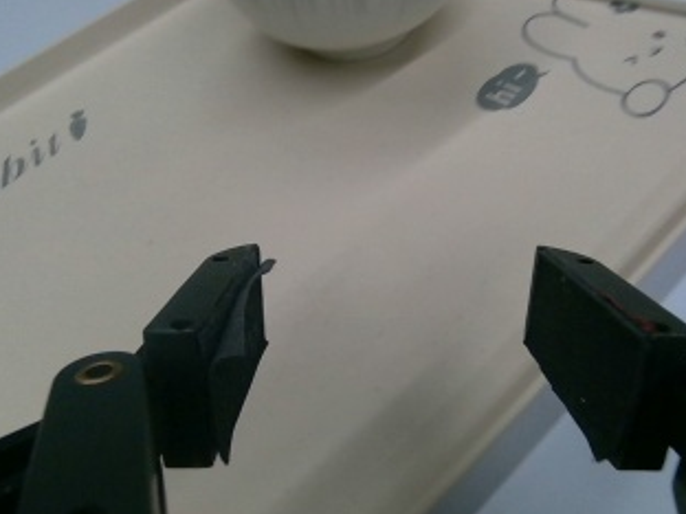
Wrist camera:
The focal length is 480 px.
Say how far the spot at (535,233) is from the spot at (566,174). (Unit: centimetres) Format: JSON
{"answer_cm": 3.2}
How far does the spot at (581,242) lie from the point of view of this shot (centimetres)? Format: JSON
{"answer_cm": 17.5}
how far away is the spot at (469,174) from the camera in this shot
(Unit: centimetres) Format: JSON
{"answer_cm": 19.8}
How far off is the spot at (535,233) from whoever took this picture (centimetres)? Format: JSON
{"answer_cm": 18.0}
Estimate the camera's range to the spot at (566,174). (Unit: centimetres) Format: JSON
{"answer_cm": 19.0}
